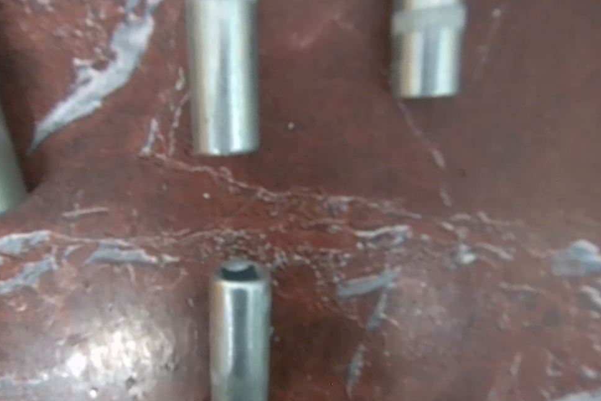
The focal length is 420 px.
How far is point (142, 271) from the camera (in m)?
0.090
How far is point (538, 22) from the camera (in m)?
0.073
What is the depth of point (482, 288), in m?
0.086
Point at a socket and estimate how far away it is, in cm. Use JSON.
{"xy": [240, 366], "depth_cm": 8.7}
